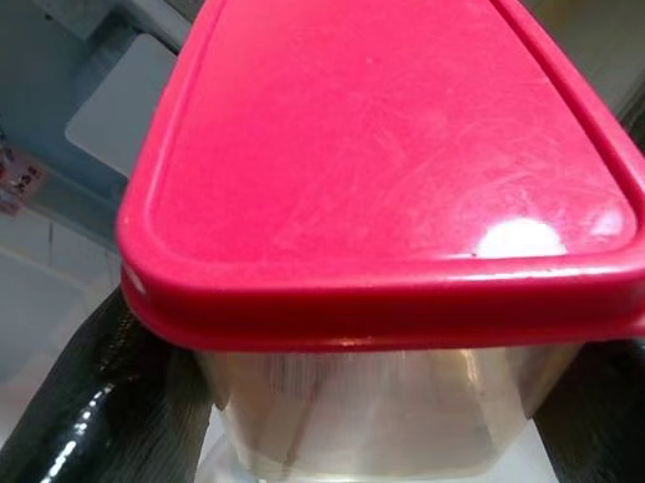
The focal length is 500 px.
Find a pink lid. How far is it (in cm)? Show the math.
Position in the image: (401, 147)
Edges: (139, 161), (636, 149)
Apparent span = sqrt((636 - 139)^2 + (161 - 149)^2) = 497 px
Actual span: about 5.9 cm
Depth = focal length * actual span / apparent span = 500 * 5.9 / 497 = 5.9 cm
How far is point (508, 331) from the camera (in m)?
0.054
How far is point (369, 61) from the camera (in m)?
0.072
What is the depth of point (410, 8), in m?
0.082
